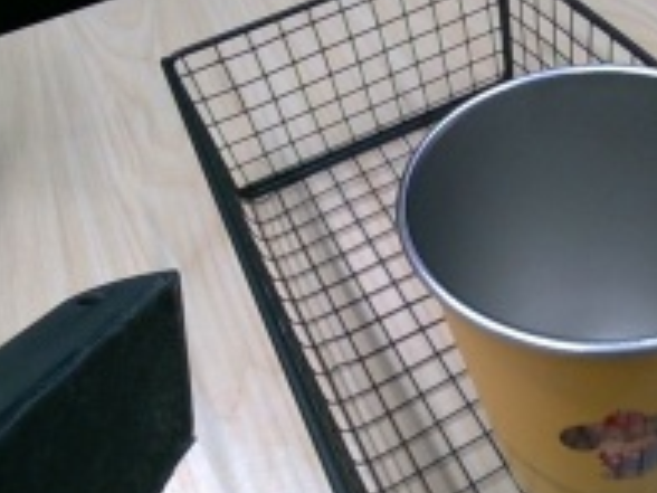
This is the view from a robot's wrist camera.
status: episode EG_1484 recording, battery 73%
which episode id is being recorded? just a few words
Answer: EG_1484
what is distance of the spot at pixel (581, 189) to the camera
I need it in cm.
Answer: approx. 19.4 cm
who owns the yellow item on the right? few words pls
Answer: Can't tell from the photo.
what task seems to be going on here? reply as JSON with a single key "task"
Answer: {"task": "putting a cup into a wire basket or taking it out"}
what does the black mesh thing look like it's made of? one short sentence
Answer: It looks like black-coated metal wire.
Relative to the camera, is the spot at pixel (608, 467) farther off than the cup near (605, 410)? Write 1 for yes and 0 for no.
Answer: 1
